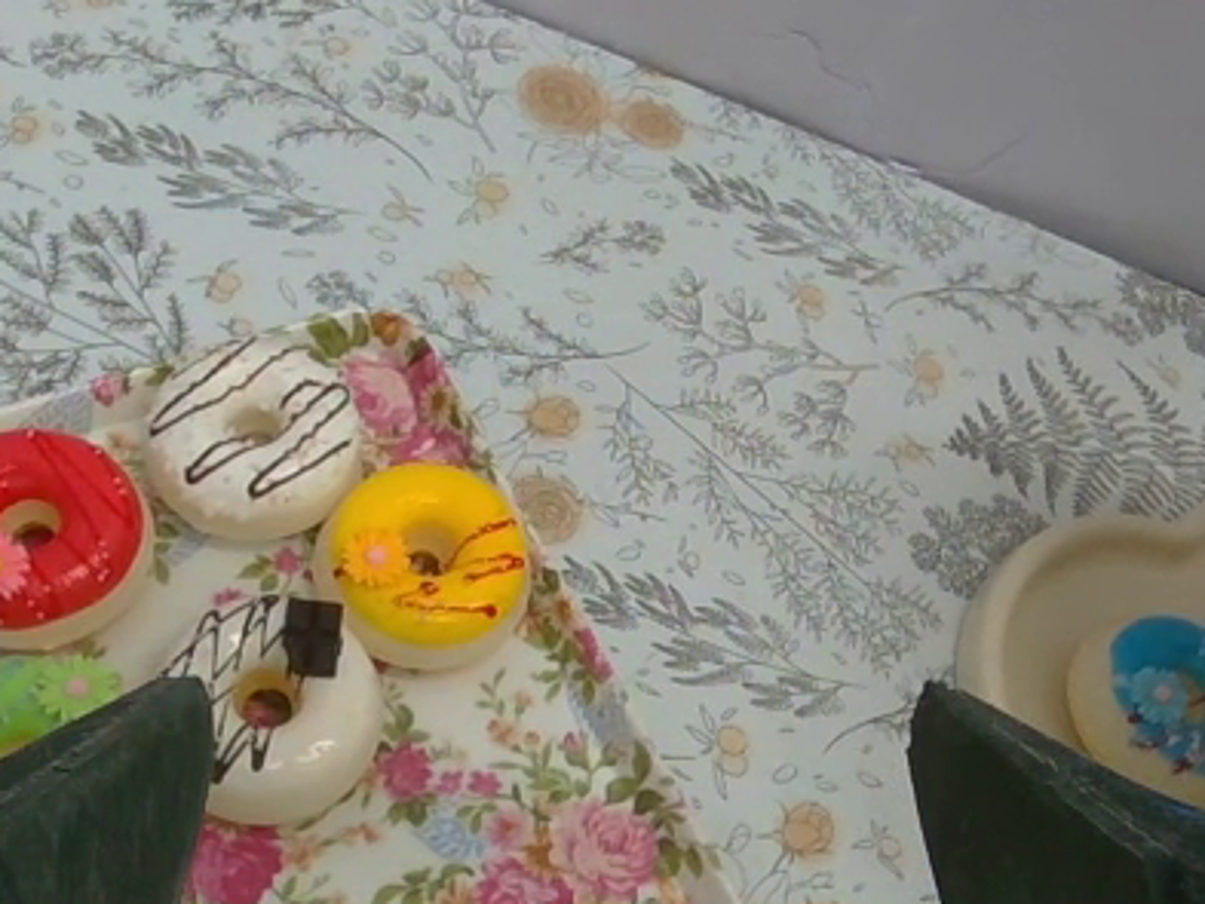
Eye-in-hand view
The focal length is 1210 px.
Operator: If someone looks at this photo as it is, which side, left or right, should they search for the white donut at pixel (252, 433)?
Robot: left
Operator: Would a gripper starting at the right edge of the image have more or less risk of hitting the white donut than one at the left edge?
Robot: less
